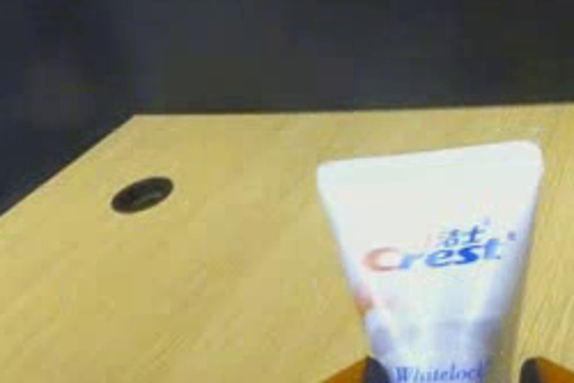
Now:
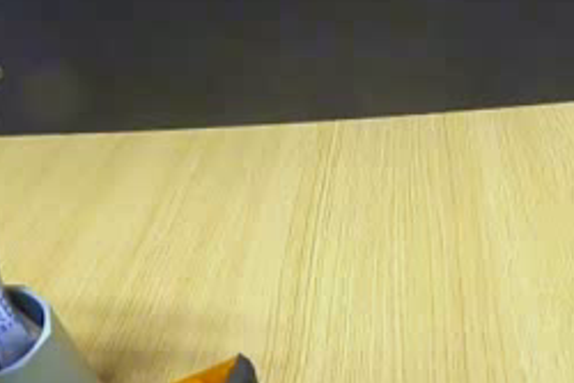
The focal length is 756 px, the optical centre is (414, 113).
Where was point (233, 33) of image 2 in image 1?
out of view
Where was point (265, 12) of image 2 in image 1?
out of view
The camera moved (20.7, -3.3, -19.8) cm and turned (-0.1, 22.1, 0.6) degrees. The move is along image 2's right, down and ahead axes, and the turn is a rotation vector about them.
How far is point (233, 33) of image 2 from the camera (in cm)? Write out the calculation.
Same point in image 1: out of view, so can't triangulate
Estimated depth ≈ 65.2 cm
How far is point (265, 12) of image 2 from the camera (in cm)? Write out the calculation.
Same point in image 1: out of view, so can't triangulate
Estimated depth ≈ 63.9 cm
